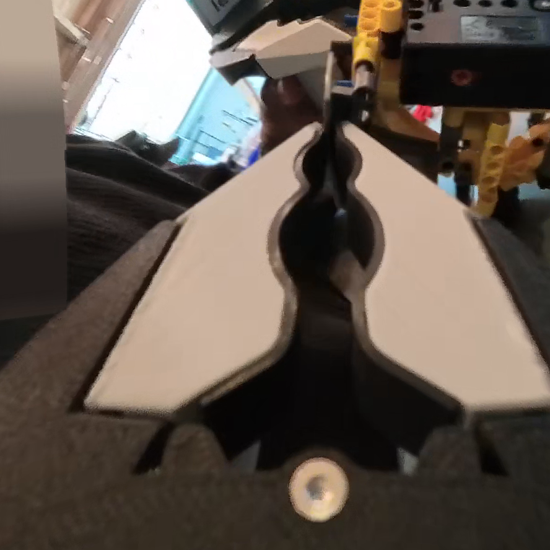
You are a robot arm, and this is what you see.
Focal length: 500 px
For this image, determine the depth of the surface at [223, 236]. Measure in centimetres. 9.4 cm
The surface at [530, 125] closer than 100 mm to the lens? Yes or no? no
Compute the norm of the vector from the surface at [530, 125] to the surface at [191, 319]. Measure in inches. 7.0 in
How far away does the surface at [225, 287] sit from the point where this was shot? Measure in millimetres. 85 mm
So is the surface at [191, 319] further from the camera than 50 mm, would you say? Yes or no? yes
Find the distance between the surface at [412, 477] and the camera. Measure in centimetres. 5.8 cm
